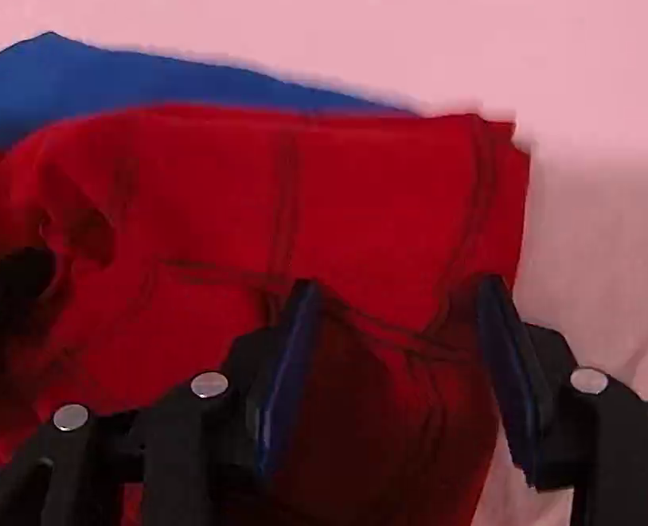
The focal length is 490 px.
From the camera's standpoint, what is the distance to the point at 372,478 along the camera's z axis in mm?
100

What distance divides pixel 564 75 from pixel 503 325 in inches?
3.56

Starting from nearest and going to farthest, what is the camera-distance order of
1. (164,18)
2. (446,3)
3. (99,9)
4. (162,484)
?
(162,484) < (446,3) < (164,18) < (99,9)

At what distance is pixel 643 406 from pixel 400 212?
0.073m

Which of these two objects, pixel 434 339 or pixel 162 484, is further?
pixel 434 339

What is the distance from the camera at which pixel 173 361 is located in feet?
0.401

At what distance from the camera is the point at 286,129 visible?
129 millimetres

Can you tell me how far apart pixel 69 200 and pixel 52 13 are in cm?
18.2

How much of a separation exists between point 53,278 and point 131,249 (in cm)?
3.1

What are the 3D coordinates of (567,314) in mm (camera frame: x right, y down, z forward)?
(58, 15, 109)

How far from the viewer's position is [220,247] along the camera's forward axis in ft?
0.420

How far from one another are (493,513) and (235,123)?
0.121 m

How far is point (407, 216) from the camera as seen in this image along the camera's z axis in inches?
4.64

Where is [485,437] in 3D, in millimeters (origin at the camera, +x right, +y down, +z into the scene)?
(34, 41, 101)

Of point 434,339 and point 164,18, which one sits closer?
point 434,339

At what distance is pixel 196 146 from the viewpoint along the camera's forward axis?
5.19 inches

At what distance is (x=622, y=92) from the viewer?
0.123 meters

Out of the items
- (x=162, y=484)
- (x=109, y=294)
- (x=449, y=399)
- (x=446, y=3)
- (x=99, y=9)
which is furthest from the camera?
(x=99, y=9)

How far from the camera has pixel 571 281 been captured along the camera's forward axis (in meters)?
0.111

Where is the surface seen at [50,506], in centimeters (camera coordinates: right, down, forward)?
(-4.0, 3.7, 5.6)

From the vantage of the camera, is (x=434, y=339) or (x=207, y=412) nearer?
(x=207, y=412)

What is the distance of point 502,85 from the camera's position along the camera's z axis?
0.136m
